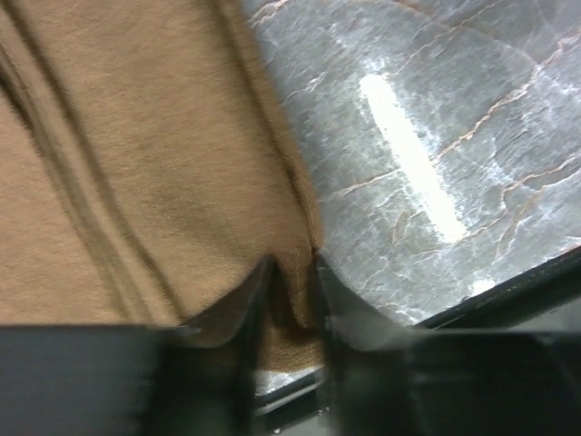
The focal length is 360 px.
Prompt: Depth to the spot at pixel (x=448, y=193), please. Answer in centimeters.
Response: 14.2cm

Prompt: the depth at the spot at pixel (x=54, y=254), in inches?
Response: 5.8in

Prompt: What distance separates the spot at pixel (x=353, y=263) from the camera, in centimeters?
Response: 15.3cm

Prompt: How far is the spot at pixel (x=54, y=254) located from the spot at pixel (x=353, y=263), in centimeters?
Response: 12.6cm

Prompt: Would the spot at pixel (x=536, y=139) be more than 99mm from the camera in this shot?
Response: Yes

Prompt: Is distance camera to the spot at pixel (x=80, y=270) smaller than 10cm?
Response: No

